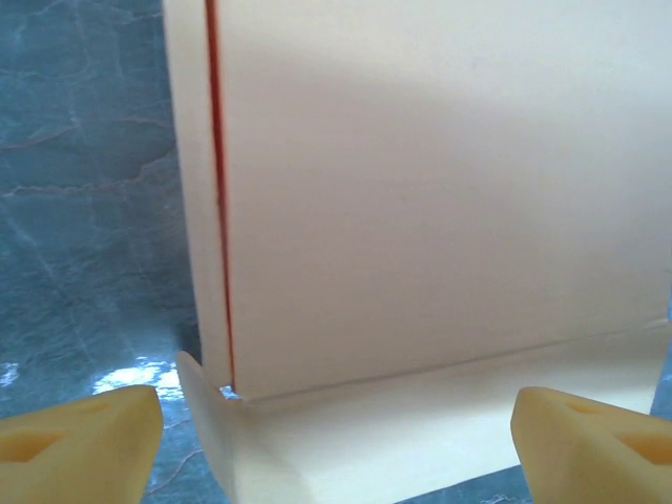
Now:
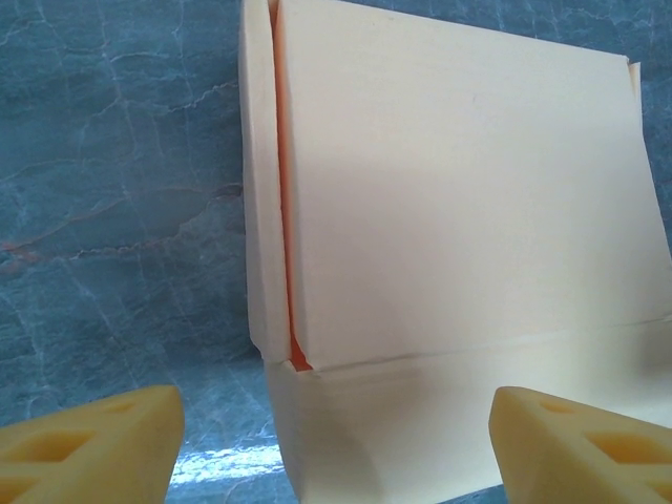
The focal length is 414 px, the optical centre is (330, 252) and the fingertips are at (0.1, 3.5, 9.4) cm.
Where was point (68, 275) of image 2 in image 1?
[3, 215]
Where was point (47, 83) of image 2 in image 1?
out of view
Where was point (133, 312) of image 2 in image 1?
[82, 263]
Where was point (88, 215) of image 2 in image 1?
[27, 144]
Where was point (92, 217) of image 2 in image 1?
[32, 147]
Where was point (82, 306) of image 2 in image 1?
[19, 251]
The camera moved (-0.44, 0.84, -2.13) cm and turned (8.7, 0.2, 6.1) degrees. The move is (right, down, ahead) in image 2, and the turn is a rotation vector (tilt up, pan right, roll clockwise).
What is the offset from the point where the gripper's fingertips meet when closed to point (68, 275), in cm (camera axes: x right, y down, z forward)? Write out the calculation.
Match in image 1: (3, 215)
Lens distortion: small
Without the rotation = (3, 215) rotated by (-8.7, -0.2, -6.1) degrees = (0, 313)
Shift in x = 0 - 68 = -68 px
Pixels from centre = 0 - 330 = -330 px
Depth = (focal length * move right - pixels from centre * move ahead) / shift = (414 * (-0.44) - (-330) * (-2.13)) / (-68) = (-182.16 - 702.9) / (-68) = -885.06 / (-68) = 13.0 cm
Right of the camera = (x - centre x) * depth / focal length = (68 - 330) * 13.0 / 414 = -8.2 cm
Down from the camera = (y - centre y) * depth / focal length = (275 - 252) * 13.0 / 414 = 0.7 cm
From the fingertips = (right, down, depth) - fingertips = (-8.2, 0.7, 13.0) - (0.1, 3.5, 9.4) = (-8.3, -2.8, 3.6) cm
If I closed now, would that point be between the fingertips? no
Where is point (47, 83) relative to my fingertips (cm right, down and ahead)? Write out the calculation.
Match in image 1: out of view, so can't triangulate
Depth by eye ~ 12.6 cm
Right of the camera = (x - centre x) * depth / focal length = (47 - 330) * 12.6 / 414 = -8.6 cm
Down from the camera = (y - centre y) * depth / focal length = (83 - 252) * 12.6 / 414 = -5.1 cm
From the fingertips = (right, down, depth) - fingertips = (-8.6, -5.1, 12.6) - (0.1, 3.5, 9.4) = (-8.7, -8.6, 3.2) cm
If I closed now, would that point be between the fingertips? no
